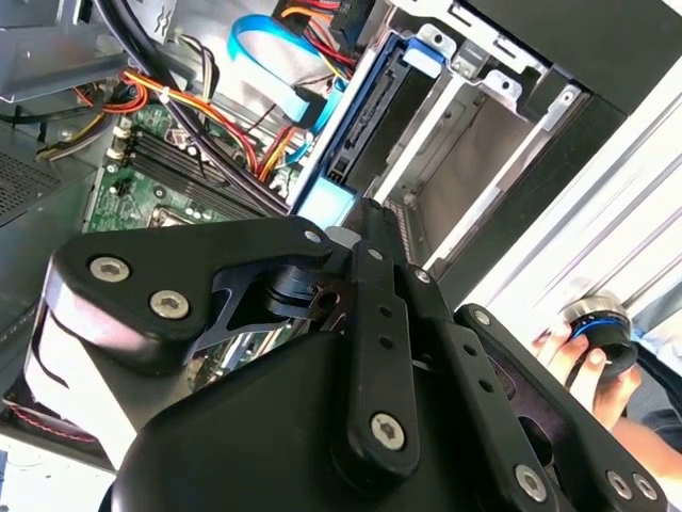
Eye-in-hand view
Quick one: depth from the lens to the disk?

Approximately 201 millimetres

